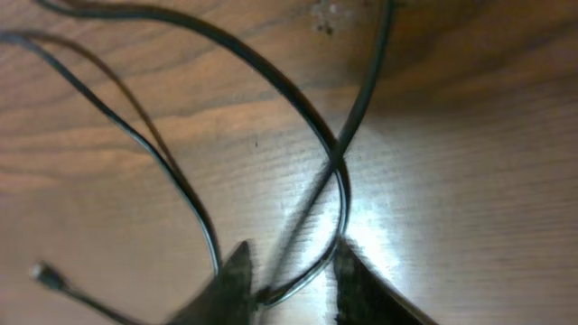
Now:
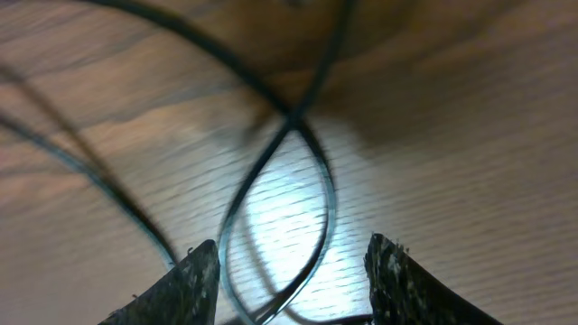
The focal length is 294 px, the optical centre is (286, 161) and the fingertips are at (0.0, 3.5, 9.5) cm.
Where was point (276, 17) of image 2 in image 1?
[313, 41]
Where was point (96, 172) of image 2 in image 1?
[160, 154]
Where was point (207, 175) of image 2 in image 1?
[244, 169]
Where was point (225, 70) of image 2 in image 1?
[266, 82]
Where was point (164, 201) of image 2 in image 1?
[208, 185]
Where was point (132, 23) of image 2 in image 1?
[200, 40]
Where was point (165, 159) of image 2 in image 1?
[212, 151]
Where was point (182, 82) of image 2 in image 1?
[232, 89]
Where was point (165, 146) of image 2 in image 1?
[213, 141]
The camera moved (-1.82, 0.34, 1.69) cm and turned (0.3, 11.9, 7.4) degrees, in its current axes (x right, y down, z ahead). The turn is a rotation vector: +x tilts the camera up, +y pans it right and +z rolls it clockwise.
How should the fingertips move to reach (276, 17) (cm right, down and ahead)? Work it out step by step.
In image 1: (313, 41)
Lens distortion: small
With the camera's turn undone = (313, 41) rotated by (-0.3, -11.9, -7.4) degrees = (236, 43)
Disparity in x = 236 - 276 = -40 px
Pixels from centre = 236 - 286 = -50 px
Depth = (focal length * move right - pixels from centre * move ahead) / disparity = (294 * (-1.82) - (-50) * 1.69) / (-40) = (-535.08 - (-84.5)) / (-40) = -450.58 / (-40) = 11.3 cm
Right of the camera = (x - centre x) * depth / focal length = (276 - 286) * 11.3 / 294 = -0.4 cm
Down from the camera = (y - centre y) * depth / focal length = (17 - 161) * 11.3 / 294 = -5.5 cm
Offset = (right, down, depth) - fingertips = (-0.4, -5.5, 11.3) - (0.0, 3.5, 9.5) = (-0.4, -9.0, 1.8) cm
If I closed now, would that point be between the fingertips? no
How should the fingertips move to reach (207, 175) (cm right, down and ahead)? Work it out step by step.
In image 1: (244, 169)
Lens distortion: small
With the camera's turn undone = (244, 169) rotated by (-0.3, -11.9, -7.4) degrees = (181, 181)
Disparity in x = 181 - 207 = -26 px
Pixels from centre = 181 - 286 = -105 px
Depth = (focal length * move right - pixels from centre * move ahead) / disparity = (294 * (-1.82) - (-105) * 1.69) / (-26) = (-535.08 - (-177.45)) / (-26) = -357.63 / (-26) = 13.8 cm
Right of the camera = (x - centre x) * depth / focal length = (207 - 286) * 13.8 / 294 = -3.7 cm
Down from the camera = (y - centre y) * depth / focal length = (175 - 161) * 13.8 / 294 = 0.7 cm
Offset = (right, down, depth) - fingertips = (-3.7, 0.7, 13.8) - (0.0, 3.5, 9.5) = (-3.7, -2.8, 4.3) cm
If I closed now, would that point be between the fingertips? no
